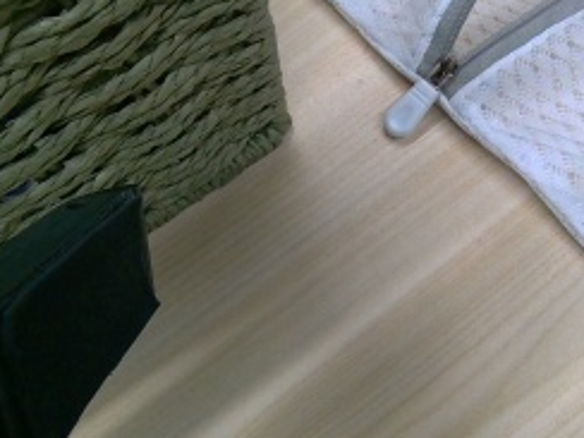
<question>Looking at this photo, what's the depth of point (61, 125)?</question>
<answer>Point (61, 125) sits about 11.5 cm away.</answer>
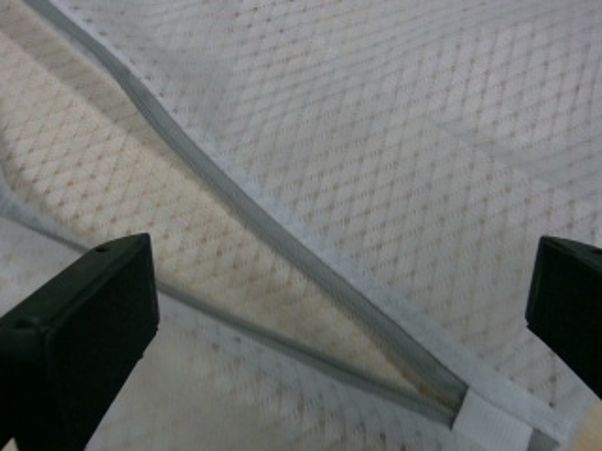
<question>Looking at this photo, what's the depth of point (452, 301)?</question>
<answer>Point (452, 301) sits about 14.7 cm away.</answer>
